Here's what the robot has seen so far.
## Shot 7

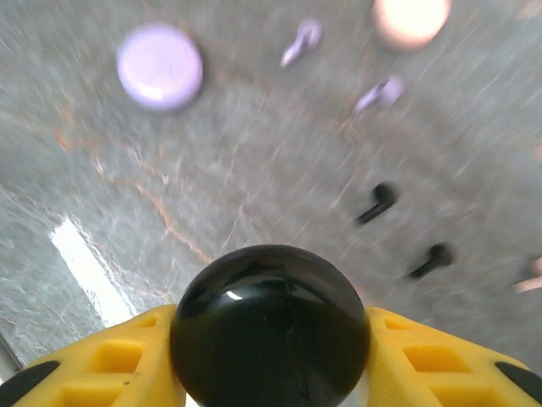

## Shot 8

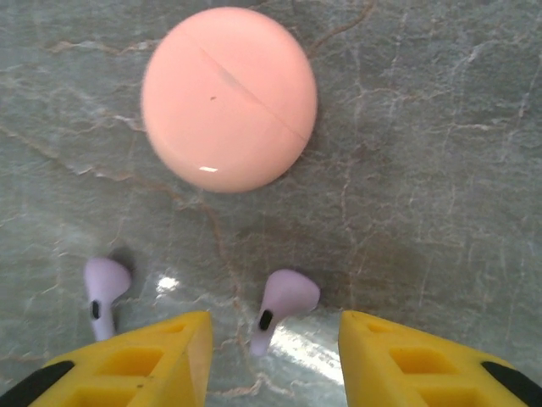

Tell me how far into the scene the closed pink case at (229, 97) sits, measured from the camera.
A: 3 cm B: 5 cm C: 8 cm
C
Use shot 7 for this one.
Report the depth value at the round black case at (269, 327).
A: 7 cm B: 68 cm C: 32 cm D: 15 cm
A
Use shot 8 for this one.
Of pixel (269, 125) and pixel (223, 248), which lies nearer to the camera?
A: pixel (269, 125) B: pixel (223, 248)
A
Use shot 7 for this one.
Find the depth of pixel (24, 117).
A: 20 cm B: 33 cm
A
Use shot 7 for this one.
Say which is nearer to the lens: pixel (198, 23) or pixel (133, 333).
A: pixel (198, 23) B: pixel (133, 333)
B
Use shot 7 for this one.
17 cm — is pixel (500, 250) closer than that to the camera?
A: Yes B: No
B
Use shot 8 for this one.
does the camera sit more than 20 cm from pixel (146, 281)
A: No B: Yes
A
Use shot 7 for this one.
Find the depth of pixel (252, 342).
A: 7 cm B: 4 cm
A
